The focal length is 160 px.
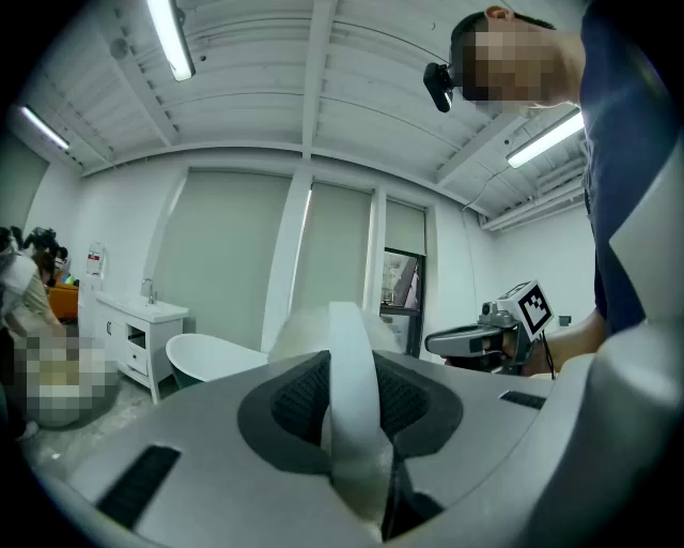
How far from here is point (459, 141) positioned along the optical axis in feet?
4.150

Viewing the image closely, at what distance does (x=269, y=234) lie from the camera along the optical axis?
1.634 meters

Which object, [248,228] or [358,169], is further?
[358,169]

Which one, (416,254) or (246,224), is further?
(416,254)

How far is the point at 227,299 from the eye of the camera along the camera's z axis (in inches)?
56.72

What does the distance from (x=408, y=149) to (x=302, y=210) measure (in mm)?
1433

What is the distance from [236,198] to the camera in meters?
1.588

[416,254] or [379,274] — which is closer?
[379,274]

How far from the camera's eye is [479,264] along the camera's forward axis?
6.845 ft

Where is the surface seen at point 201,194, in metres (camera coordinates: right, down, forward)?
(-1.729, -0.983, 1.481)

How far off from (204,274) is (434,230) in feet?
9.275

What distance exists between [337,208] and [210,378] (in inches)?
81.98

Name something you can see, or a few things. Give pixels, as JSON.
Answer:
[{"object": "flat white handle", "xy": [350, 376]}]

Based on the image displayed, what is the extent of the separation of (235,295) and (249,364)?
2.266 feet

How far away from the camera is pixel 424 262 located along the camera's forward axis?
210.1cm

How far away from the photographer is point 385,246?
1.941 metres

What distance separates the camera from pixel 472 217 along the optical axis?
2220 mm

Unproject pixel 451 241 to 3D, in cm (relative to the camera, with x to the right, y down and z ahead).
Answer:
(151.8, -46.3, 198.7)
